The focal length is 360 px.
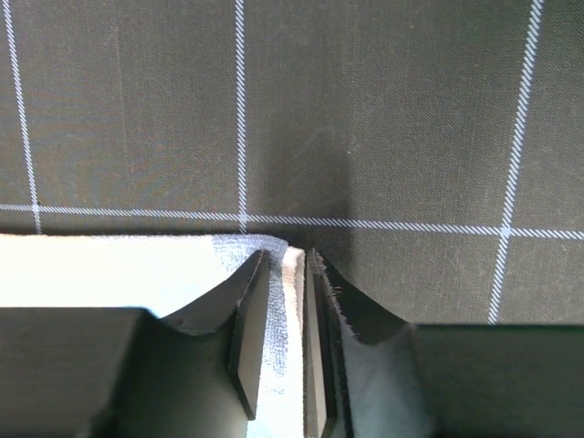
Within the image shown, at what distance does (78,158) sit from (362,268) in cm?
13.9

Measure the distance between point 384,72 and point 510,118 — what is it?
48 mm

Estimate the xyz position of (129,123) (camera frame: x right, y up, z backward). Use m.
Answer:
(-0.072, 0.042, -0.157)

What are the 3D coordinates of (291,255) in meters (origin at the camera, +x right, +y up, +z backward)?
(-0.001, -0.015, -0.149)

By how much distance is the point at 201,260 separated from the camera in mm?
159

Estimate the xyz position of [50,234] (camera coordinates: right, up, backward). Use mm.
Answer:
(-122, -8, -177)

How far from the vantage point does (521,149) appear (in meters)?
0.128

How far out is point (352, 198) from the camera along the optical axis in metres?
0.144

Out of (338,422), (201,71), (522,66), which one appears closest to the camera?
(338,422)

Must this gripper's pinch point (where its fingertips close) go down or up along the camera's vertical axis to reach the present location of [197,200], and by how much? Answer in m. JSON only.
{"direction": "up", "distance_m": 0.026}

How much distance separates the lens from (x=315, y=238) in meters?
0.150

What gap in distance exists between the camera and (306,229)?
0.150 meters

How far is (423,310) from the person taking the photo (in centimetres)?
14.7

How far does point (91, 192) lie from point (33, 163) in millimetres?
34

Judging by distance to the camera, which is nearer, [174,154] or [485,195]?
[485,195]

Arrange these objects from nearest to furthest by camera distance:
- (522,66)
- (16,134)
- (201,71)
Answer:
(522,66)
(201,71)
(16,134)

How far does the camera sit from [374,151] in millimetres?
138

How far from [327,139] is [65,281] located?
145 millimetres

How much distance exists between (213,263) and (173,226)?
2.5 centimetres

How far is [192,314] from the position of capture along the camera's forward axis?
8.1cm

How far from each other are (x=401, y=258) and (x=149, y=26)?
0.141 m

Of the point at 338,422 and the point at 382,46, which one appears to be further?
the point at 382,46

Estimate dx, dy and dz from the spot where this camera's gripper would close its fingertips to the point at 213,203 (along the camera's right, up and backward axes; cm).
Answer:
(-3.2, 2.5, -0.7)

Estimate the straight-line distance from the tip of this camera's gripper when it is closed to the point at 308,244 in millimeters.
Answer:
12

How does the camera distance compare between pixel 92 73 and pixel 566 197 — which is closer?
pixel 566 197

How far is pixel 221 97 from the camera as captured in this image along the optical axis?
14.6 cm

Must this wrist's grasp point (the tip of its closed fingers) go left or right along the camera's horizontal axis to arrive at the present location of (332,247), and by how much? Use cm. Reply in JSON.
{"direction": "right", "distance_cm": 1.9}
